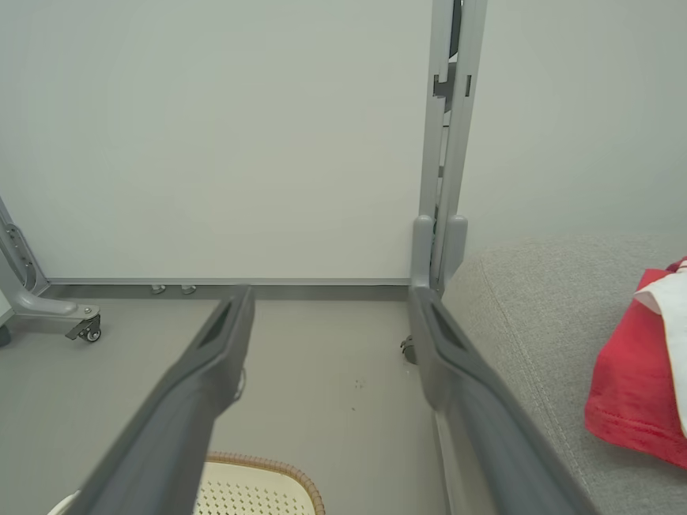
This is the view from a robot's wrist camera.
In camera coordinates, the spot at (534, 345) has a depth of 35.3 cm.
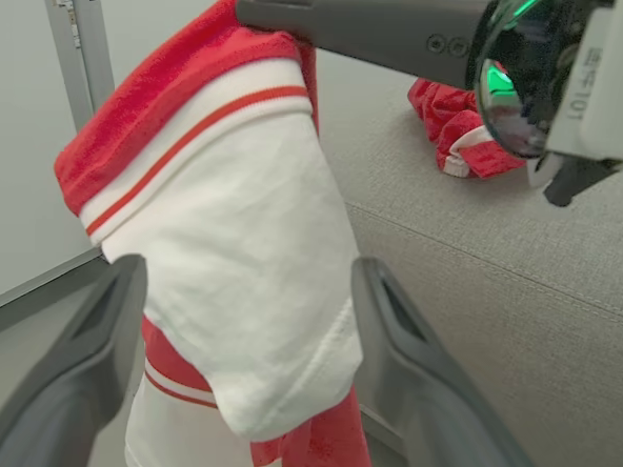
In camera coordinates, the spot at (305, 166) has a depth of 16.7 cm.
